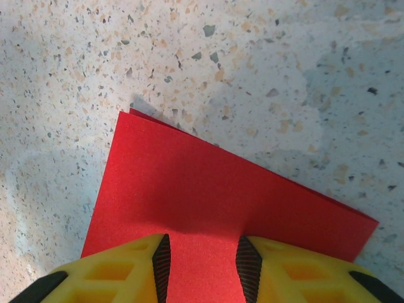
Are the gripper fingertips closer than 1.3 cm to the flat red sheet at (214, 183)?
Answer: no
